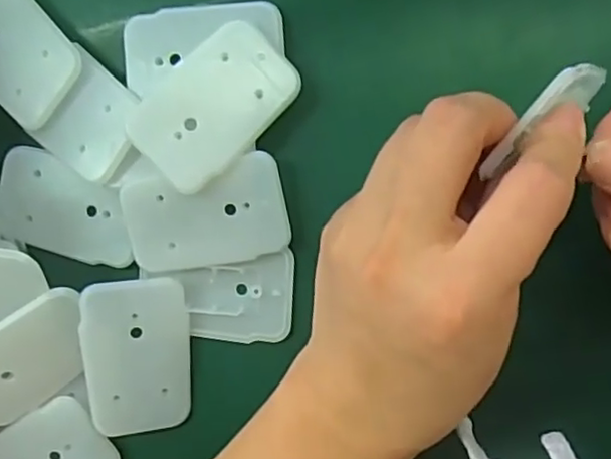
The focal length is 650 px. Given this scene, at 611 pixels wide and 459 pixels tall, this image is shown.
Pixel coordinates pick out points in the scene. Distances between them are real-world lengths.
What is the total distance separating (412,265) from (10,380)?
19.7 cm

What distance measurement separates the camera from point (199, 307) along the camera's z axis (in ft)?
0.936

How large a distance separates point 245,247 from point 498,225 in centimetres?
13.1

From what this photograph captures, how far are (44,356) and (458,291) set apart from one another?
0.194 metres

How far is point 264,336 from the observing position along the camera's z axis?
286 mm

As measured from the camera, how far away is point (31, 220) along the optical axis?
28.7cm

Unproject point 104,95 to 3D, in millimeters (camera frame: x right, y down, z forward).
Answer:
(-85, -56, 273)

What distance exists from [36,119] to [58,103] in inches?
0.49

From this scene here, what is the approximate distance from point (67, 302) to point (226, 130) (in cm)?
9.7

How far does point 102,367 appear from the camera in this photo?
0.278 m

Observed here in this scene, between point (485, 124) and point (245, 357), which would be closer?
point (485, 124)

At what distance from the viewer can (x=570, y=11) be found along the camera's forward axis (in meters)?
0.258

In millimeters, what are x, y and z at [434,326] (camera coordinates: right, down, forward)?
(35, 26, 175)

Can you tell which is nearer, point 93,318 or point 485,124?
point 485,124

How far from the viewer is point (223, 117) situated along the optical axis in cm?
26.4

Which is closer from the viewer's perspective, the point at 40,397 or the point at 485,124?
the point at 485,124

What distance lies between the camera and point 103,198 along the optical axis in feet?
0.924

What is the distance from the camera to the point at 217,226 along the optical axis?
0.899 ft

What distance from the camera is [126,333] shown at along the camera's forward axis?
0.909 feet

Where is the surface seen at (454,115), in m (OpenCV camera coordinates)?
(0.040, -0.030, 0.173)

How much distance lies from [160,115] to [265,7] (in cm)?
6.2
